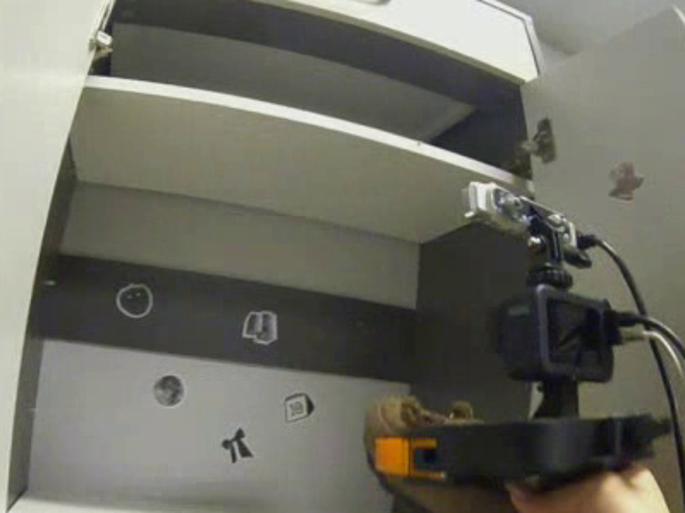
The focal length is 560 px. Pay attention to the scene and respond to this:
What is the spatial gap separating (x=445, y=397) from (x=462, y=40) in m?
0.522

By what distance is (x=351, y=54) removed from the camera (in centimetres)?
66.6

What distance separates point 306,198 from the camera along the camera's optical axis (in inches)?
27.72

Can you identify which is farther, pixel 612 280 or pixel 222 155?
pixel 222 155

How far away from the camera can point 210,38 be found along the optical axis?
637 millimetres

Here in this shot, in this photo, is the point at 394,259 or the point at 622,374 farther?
the point at 394,259

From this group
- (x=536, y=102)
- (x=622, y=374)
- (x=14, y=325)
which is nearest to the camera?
(x=14, y=325)

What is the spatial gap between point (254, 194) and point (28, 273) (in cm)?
38.0

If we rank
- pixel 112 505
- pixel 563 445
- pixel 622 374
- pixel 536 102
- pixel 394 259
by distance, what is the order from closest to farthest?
pixel 563 445 → pixel 622 374 → pixel 112 505 → pixel 536 102 → pixel 394 259

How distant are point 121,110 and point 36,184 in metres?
0.189

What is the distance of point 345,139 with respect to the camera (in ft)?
1.826

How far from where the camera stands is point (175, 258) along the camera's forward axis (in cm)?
68.0

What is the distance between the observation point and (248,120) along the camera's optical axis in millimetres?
526

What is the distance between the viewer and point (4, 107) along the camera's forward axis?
9.05 inches

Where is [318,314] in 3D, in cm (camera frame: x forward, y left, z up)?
(73.2, 3.2, -8.8)

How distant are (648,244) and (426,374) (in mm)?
379

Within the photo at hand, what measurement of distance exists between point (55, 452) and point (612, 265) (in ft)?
2.156

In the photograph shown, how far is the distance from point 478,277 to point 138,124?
0.444 metres

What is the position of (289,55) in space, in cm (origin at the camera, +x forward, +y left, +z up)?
(67.5, 5.4, 30.0)

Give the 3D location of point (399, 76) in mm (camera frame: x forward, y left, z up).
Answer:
(706, -85, 277)

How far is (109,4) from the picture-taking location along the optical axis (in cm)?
47.3

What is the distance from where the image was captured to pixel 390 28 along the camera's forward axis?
2.038 ft
